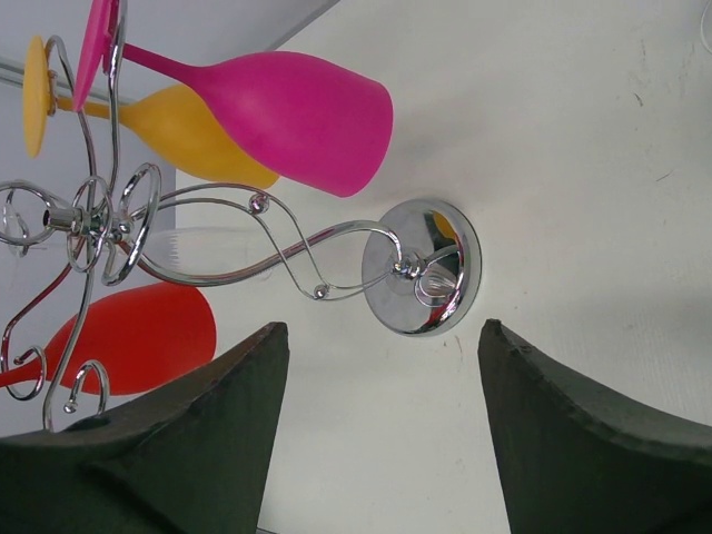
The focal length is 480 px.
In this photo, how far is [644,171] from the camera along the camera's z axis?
366mm

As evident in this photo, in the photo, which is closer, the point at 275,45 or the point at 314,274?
the point at 314,274

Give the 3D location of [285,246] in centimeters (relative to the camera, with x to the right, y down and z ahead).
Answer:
(-9.8, -2.9, 68.4)

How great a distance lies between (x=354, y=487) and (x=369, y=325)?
0.189 m

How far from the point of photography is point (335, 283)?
60.6 cm

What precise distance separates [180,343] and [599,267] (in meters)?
0.339

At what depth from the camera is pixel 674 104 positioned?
0.355 m

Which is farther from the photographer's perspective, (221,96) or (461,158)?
(461,158)

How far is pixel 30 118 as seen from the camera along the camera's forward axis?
334mm

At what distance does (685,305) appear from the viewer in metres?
0.339

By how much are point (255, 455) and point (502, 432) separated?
0.198ft

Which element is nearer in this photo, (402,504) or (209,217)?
(402,504)

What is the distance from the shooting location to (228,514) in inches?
3.68

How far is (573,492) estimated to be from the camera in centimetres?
7.3

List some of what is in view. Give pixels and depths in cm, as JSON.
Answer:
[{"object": "rack", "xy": [423, 267], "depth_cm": 49.2}]

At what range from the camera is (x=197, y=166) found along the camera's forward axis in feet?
1.238

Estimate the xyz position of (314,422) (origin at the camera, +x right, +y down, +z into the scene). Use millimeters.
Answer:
(-52, 197, 612)

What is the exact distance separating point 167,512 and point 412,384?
1.503ft
